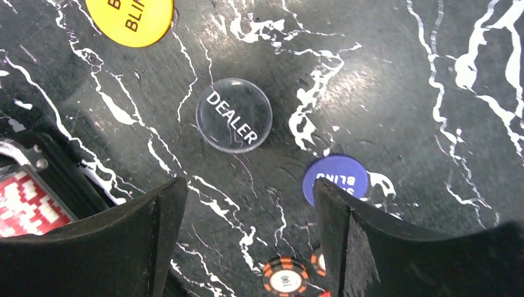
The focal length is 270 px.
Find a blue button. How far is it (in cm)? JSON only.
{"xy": [337, 167], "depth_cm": 19.1}
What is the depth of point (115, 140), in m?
0.19
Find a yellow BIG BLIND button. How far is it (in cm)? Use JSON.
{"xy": [133, 21], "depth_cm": 15.4}
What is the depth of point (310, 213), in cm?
21.2
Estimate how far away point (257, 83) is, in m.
0.17
